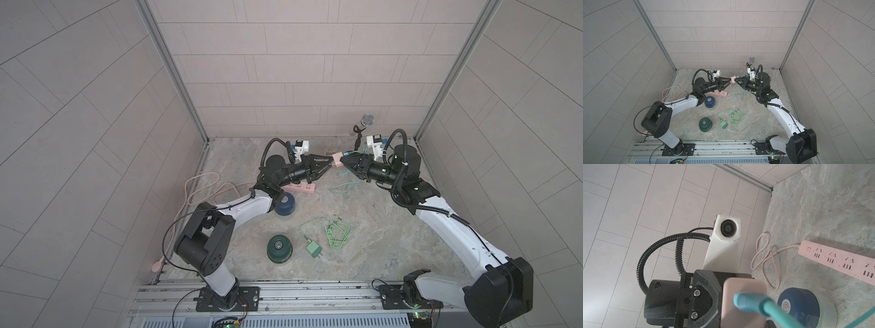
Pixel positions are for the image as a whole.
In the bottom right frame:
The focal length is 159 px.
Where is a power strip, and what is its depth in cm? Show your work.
Location: (848, 262)
Endpoints: (843, 273), (850, 252)
Apparent span = √((850 - 843)² + (273 - 252)²) = 22 px
Real span ≈ 4.5 cm
Depth = focal length · real span / apparent span = 159 · 4.5 / 22 = 32.5 cm
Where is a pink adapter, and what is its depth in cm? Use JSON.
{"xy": [739, 320], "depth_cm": 8.5}
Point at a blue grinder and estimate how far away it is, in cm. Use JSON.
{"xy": [791, 307], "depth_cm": 33.7}
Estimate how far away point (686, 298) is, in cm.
21.8
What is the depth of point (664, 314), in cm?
24.1
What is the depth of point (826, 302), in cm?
35.2
